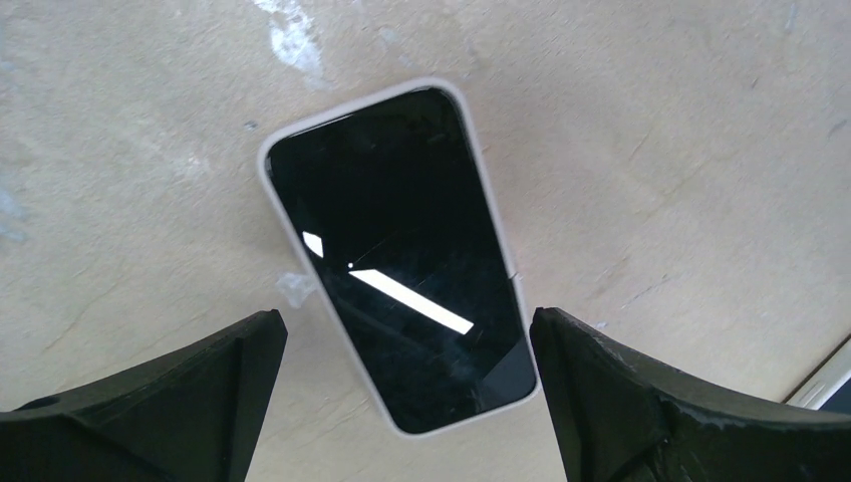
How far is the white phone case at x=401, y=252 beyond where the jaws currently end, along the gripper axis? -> 0.027 m
